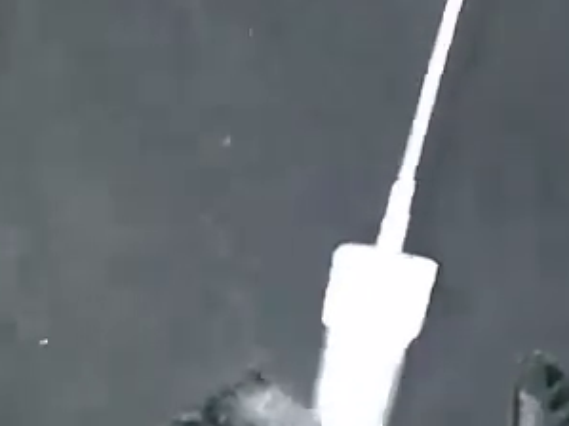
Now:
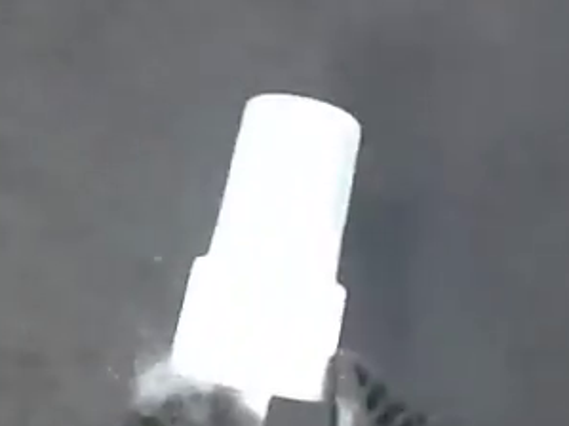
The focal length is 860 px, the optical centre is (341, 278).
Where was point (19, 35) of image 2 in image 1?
out of view
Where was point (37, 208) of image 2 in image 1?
[117, 115]
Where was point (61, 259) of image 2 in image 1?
[146, 152]
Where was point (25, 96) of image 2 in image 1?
[88, 27]
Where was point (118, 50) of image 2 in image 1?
out of view
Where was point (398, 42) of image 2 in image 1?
out of view
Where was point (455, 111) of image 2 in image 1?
out of view
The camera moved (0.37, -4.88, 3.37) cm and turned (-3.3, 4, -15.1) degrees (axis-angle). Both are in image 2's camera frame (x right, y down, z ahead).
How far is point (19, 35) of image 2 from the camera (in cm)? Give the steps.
In image 1: out of view, so can't triangulate
Estimated depth ≈ 14.7 cm
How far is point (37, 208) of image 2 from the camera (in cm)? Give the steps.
In image 1: (117, 115)
Lens distortion: small
Corrected for the turn = (117, 115) rotated by (3.3, -4, 15.1) degrees = (108, -3)
Disparity in y = -3 - 208 = -211 px
Pixels from centre = -3 - 278 = -281 px
Depth = (focal length × move down - pixels from centre × move ahead) / disparity = (860 × (-4.88) - (-281) × 3.37) / (-211) = (-4196.8 - (-946.97)) / (-211) = -3249.83 / (-211) = 15.4 cm
